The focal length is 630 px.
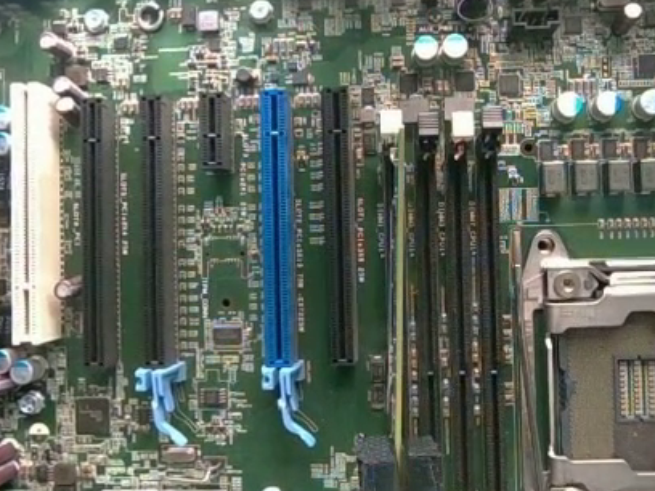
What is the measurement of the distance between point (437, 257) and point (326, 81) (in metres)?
0.072

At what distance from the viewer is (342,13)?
0.711 feet

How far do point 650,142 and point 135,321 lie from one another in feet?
0.612

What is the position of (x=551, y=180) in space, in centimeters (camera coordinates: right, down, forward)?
(7.4, -2.1, 20.3)

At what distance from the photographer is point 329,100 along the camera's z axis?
20.9cm

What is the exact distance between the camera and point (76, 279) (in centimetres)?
22.2

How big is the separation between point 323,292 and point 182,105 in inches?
3.24

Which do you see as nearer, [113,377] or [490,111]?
[490,111]

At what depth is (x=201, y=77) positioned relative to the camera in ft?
0.730

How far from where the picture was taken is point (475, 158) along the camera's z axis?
20.7 cm

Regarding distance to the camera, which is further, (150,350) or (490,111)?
(150,350)

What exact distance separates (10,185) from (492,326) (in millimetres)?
174

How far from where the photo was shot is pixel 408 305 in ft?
0.697

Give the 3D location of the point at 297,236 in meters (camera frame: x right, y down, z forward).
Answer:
(-0.010, -0.003, 0.219)

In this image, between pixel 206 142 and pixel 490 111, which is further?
pixel 206 142

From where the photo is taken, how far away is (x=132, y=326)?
0.225m

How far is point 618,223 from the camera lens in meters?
0.205

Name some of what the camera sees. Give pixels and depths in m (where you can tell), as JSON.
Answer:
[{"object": "ram", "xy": [400, 310]}, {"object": "empty processor socket", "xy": [641, 382], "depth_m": 0.202}]
